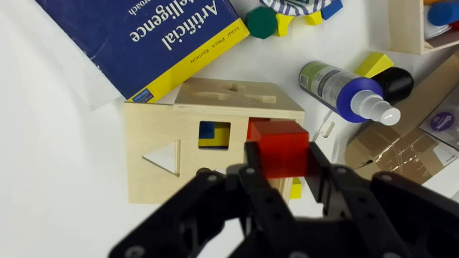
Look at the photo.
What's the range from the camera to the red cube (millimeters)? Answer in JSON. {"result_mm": 157}
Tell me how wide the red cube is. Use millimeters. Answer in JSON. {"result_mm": 30}
